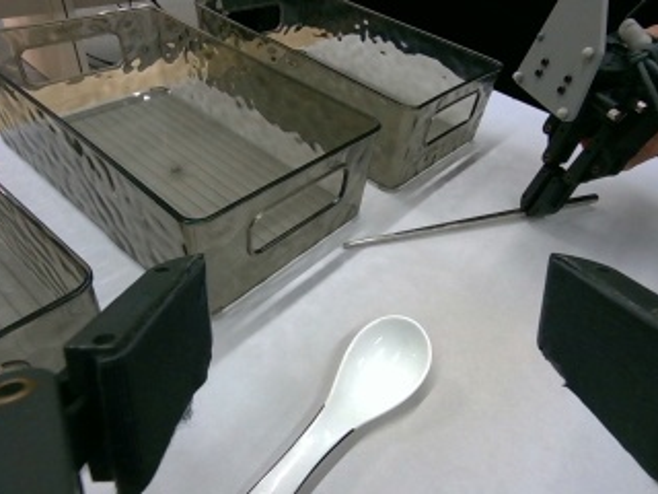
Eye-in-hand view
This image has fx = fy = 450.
The spot at <278, 334> is at a depth of 25.7cm.
The spot at <650, 163> and the spoon seen at <373, 365> are 41.4cm apart.
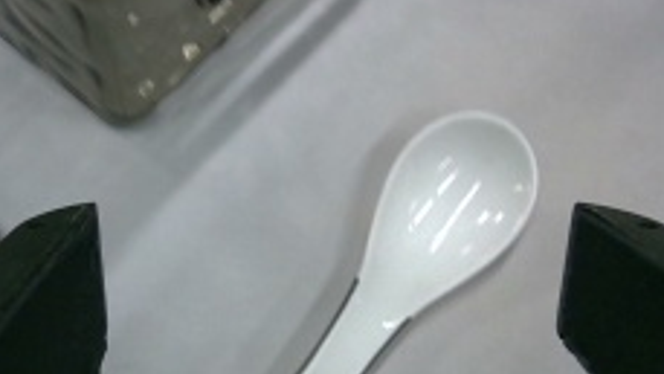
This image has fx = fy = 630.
The spot at <155, 79> is at a depth of 18.6cm.
The spot at <607, 44> and the spot at <424, 68> are 7.6cm apart.
